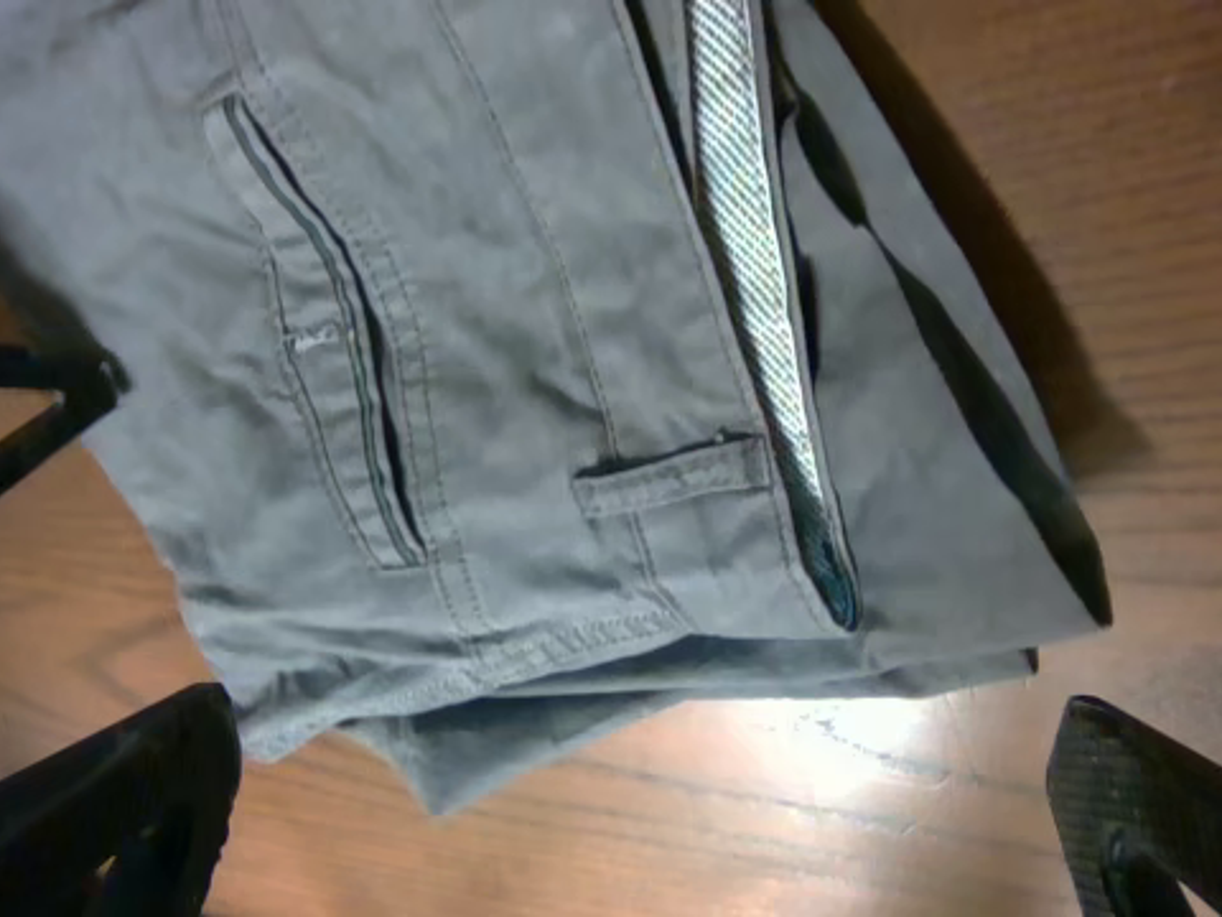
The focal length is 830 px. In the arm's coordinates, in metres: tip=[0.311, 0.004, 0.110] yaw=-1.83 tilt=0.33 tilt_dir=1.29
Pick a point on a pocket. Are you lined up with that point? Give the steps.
Pocket: at (337, 357)
Going straight down, the gripper lands at: (796, 437)
Error right in the picture ≈ -0.128 m
Error up in the picture ≈ 0.002 m
Picture right, in the arm's axes = (cos(yaw), sin(yaw)) = (cos(-1.83), sin(-1.83)) = (-0.256, -0.967)
Picture up, in the arm's axes = (-sin(yaw), cos(yaw)) = (0.967, -0.256)
Move = error right × picture right + error up × picture up = -0.128 × (-0.256, -0.967) + 0.002 × (0.967, -0.256) = (0.035, 0.123) m
New position = tip + move = (0.311, 0.004) + (0.035, 0.123) = (0.346, 0.127) m
Distance to move = √(0.035² + 0.123²) = 0.128 m
Lined up (within 0.02 m)? 0.128 ≥ 0.02, so no
